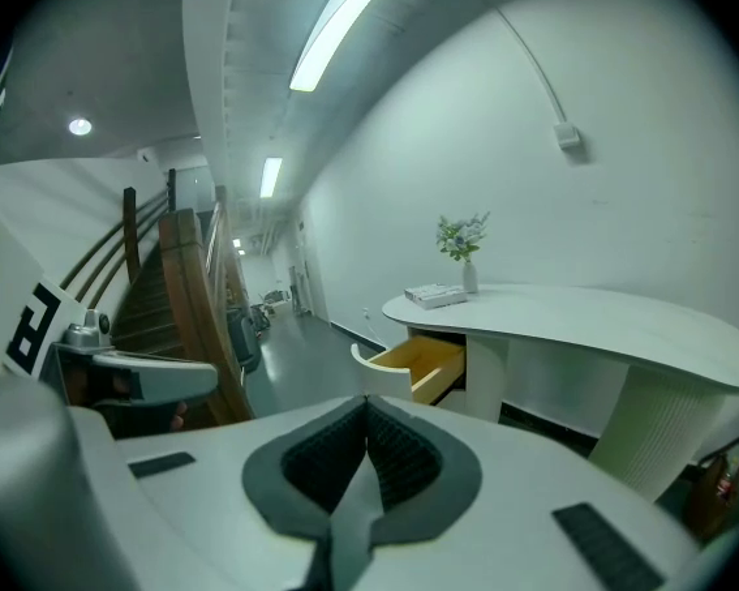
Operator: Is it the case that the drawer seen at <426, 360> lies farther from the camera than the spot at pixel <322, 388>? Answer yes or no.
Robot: no
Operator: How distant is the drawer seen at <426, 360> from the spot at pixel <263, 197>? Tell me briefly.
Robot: About 10.8 ft, straight-line.
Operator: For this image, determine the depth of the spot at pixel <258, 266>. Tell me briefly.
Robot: Around 13.0 ft.
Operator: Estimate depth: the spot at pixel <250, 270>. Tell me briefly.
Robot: Estimated at 12.7 ft.
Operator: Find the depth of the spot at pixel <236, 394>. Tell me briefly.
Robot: Depth: 2.4 ft.
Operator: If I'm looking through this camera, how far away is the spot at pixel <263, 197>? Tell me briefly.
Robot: Around 8.9 ft.
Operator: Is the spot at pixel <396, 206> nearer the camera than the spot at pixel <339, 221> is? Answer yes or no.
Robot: yes
